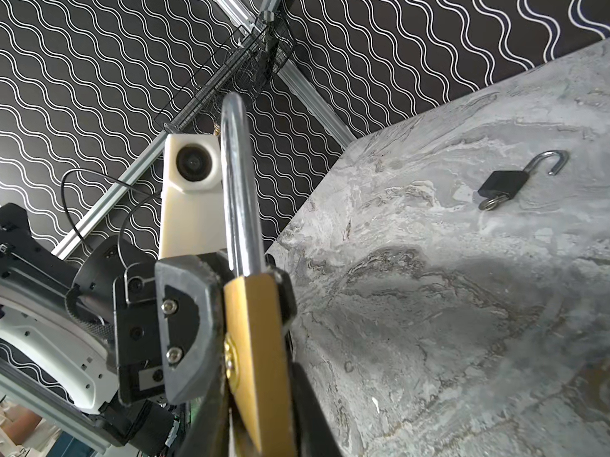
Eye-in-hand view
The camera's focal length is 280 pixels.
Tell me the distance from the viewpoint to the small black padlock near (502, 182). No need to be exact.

approximately 32 centimetres

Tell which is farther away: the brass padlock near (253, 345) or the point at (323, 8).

the point at (323, 8)

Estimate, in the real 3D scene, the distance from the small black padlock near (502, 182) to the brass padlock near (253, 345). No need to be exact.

approximately 34 centimetres

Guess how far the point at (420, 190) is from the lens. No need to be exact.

approximately 44 centimetres

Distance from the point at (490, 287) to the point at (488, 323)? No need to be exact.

approximately 3 centimetres

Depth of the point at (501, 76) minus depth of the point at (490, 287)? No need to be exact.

approximately 25 centimetres

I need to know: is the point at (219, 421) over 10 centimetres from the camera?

nope

